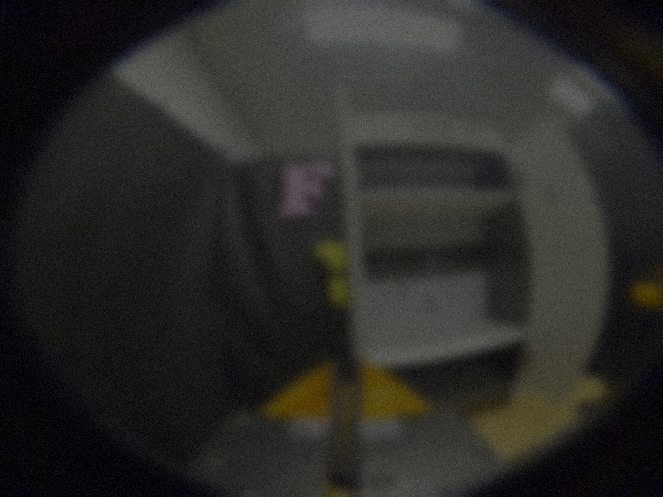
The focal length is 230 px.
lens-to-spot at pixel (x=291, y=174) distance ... 54.0 centimetres.
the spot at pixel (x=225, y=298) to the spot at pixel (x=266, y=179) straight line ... 38.7 centimetres.
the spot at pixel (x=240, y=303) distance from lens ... 53.8 centimetres.
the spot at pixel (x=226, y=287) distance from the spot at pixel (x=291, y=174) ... 38.2 centimetres.
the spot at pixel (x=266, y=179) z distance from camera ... 55.8 centimetres.
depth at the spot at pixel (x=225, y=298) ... 54.4 centimetres.
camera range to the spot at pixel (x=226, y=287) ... 54.8 centimetres.
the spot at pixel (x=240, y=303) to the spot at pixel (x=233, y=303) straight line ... 2.5 centimetres.
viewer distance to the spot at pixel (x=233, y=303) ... 54.0 centimetres.
